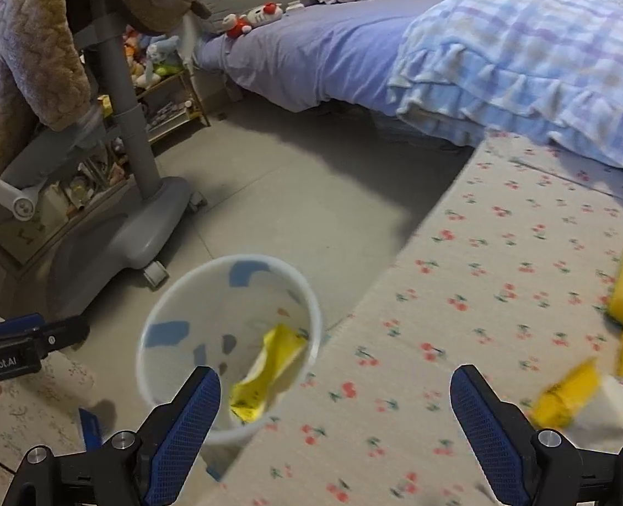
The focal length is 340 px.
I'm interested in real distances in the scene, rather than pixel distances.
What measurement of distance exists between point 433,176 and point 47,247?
5.407ft

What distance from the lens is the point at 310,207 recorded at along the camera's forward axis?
2.839 feet

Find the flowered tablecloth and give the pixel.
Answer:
(390, 471)

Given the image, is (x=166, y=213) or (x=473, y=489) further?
(x=166, y=213)

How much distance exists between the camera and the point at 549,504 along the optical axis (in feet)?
0.135

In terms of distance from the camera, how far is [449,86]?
0.402 meters

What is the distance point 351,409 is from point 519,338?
0.419 feet

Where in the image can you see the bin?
[180, 300]

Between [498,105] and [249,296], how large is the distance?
0.382 meters

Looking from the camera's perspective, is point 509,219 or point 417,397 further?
point 509,219

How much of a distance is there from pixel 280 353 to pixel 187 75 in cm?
153.1

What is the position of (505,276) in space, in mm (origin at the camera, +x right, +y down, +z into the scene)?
(152, 16, 236)

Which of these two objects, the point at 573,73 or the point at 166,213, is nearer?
the point at 573,73

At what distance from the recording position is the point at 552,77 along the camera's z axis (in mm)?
279

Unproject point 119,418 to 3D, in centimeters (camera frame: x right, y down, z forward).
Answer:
(-42.8, 34.8, 59.4)

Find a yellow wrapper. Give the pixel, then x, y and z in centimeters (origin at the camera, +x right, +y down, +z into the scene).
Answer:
[569, 397], at (15.6, 8.5, 14.9)

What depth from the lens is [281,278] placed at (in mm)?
326

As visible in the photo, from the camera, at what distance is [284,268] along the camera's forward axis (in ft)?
1.030

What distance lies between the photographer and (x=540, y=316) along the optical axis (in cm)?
20.5

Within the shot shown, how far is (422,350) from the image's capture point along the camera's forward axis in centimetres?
21.8
